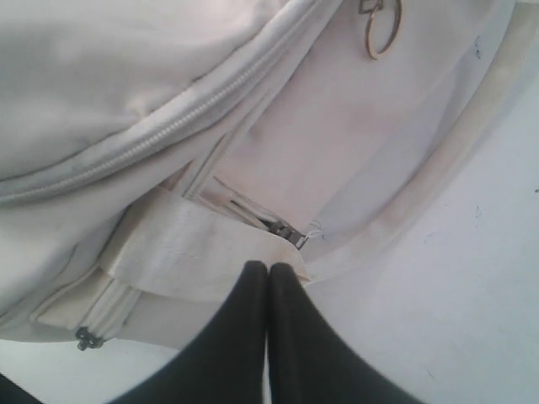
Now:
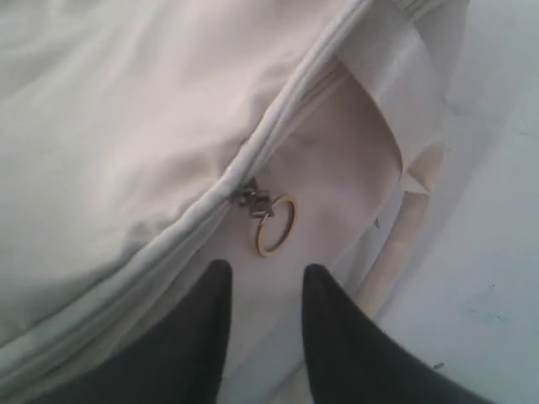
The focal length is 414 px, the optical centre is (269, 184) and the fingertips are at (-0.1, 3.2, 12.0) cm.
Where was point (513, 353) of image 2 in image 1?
out of view
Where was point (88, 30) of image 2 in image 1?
out of view
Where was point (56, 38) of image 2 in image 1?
out of view
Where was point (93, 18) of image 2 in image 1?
out of view
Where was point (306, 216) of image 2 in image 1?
[412, 15]
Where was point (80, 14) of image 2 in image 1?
out of view
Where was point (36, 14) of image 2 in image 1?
out of view
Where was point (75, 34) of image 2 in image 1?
out of view
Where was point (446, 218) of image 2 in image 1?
out of view
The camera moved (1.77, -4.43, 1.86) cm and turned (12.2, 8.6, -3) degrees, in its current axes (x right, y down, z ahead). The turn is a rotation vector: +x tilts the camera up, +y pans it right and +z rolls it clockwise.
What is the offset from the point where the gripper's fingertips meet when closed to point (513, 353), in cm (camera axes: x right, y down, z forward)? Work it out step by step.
Same point in image 1: out of view, so can't triangulate
Depth ≈ 27.6 cm
Right of the camera ≈ 16.1 cm
Down from the camera ≈ 11.2 cm
From the fingertips = (right, down, depth) − fingertips = (16.1, 11.2, 27.6) − (-0.1, 3.2, 12.0) = (16.2, 8.0, 15.6) cm
Between the fingers? no
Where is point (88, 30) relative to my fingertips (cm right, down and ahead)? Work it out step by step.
Same point in image 1: out of view, so can't triangulate
Depth ≈ 25.6 cm
Right of the camera ≈ -11.1 cm
Down from the camera ≈ -9.4 cm
From the fingertips = (right, down, depth) − fingertips = (-11.1, -9.4, 25.6) − (-0.1, 3.2, 12.0) = (-11.0, -12.6, 13.6) cm
Between the fingers? no
